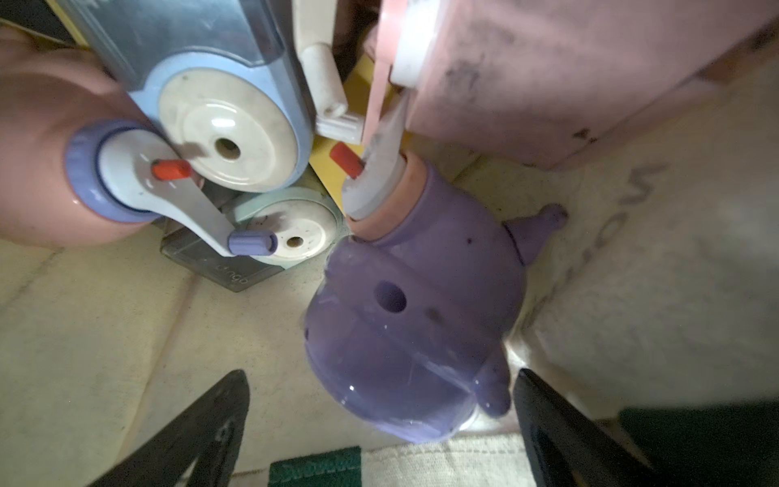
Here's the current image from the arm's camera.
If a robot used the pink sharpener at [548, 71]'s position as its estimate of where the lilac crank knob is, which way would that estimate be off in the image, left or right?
Right
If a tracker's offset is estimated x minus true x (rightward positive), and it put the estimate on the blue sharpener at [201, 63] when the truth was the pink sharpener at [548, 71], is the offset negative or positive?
Negative
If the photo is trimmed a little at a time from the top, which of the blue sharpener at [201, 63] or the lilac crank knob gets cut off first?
The blue sharpener
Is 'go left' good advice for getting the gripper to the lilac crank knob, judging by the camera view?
Yes
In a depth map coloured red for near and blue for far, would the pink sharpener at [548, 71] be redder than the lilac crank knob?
Yes
